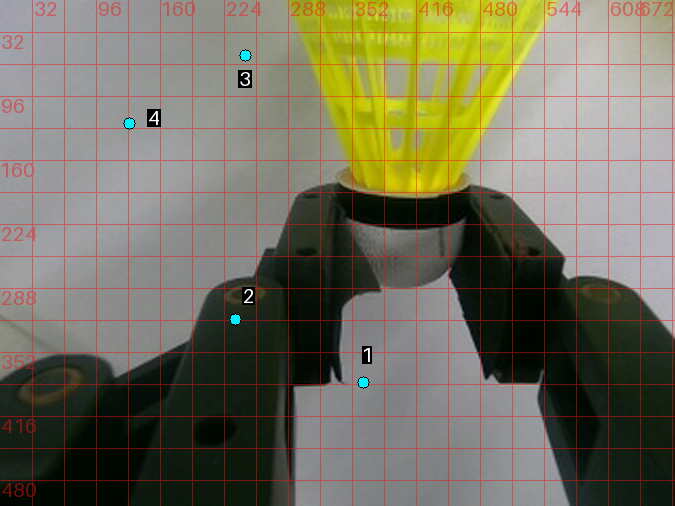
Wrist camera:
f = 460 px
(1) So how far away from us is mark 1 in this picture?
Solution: As far as I can tell, mark 1 is 14.8 centimeters from the camera.
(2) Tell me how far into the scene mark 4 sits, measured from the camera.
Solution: The distance between the lens and mark 4 is 12.6 centimeters.
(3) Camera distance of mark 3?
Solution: The z-distance from the camera to mark 3 is 12.7 centimeters.
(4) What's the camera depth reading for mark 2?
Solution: The z-distance from the camera to mark 2 is 7.0 centimeters.
